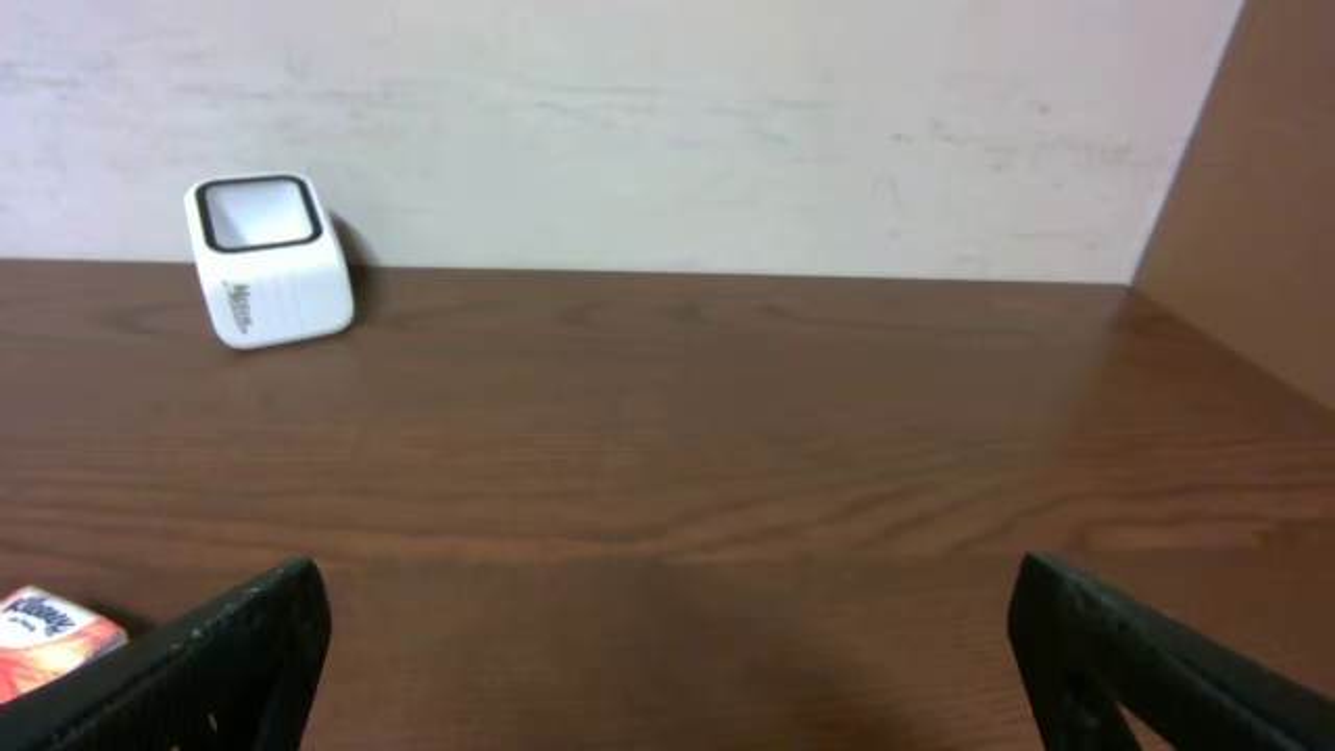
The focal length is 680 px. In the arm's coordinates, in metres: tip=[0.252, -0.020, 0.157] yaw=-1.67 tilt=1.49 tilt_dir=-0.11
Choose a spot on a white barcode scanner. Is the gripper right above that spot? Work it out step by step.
White barcode scanner: pixel (272, 263)
Going straight down, the gripper lands: below the picture
Offset right in the picture ≈ -0.254 m
Offset up in the picture ≈ 0.355 m
Picture right, in the arm's axes = (cos(yaw), sin(yaw)) = (cos(-1.67), sin(-1.67)) = (-0.099, -0.995)
Picture up, in the arm's axes = (-sin(yaw), cos(yaw)) = (0.995, -0.099)
Move = offset right × picture right + offset up × picture up = -0.254 × (-0.099, -0.995) + 0.355 × (0.995, -0.099) = (0.378, 0.218) m
Target = tip + move = (0.252, -0.020) + (0.378, 0.218) = (0.630, 0.198) m
Length of the move = √(0.378² + 0.218²) = 0.436 m
Lined up (within 0.02 m)? 0.436 ≥ 0.02, so no
